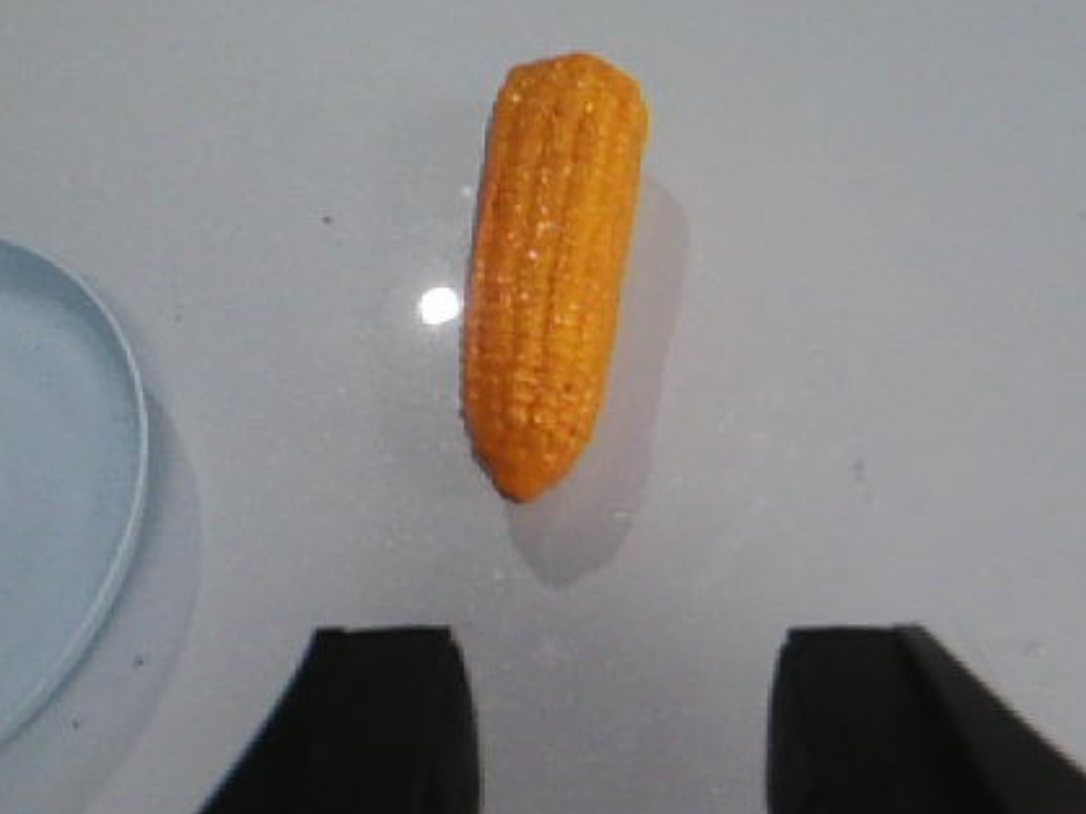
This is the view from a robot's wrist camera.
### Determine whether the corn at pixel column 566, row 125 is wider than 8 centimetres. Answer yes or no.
No

